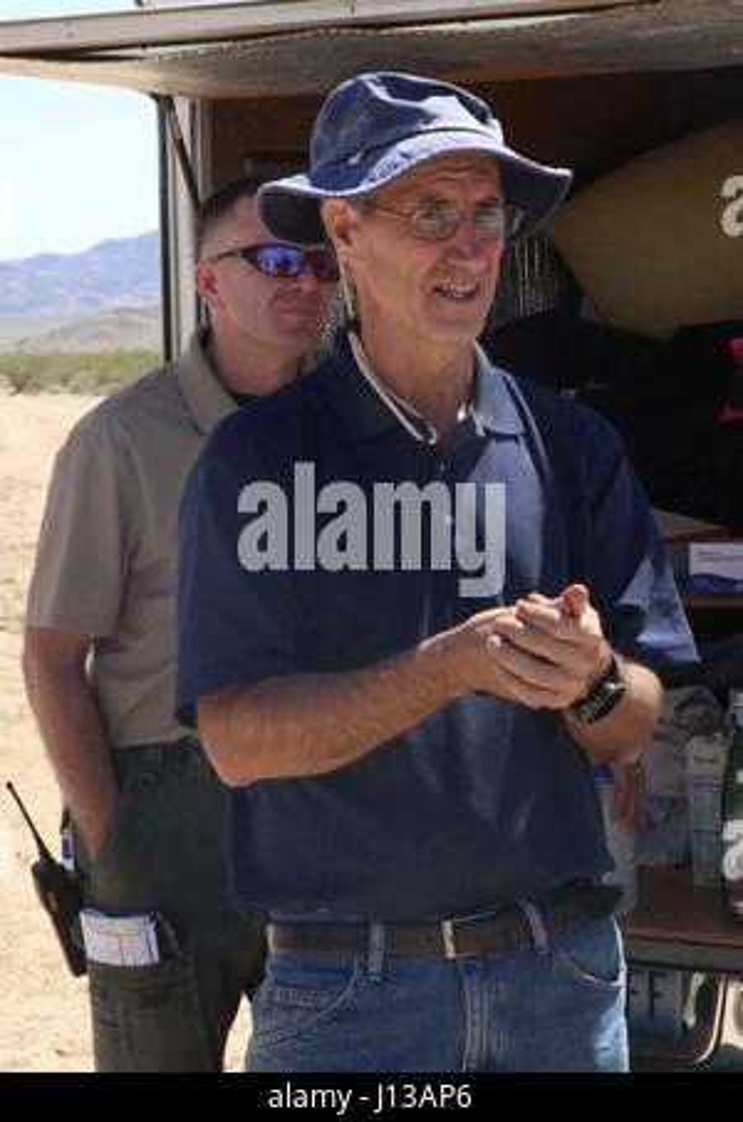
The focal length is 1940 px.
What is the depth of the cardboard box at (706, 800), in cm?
344.7
